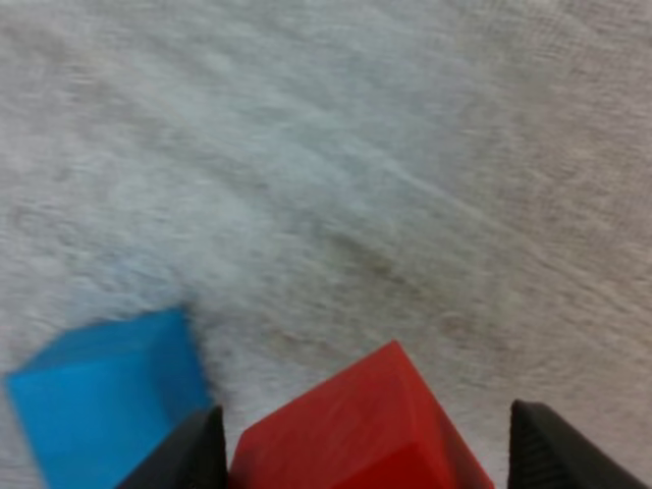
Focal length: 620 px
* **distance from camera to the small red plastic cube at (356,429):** 10 centimetres
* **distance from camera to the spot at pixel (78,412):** 16 centimetres
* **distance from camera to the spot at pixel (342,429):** 11 centimetres
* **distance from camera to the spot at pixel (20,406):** 16 centimetres
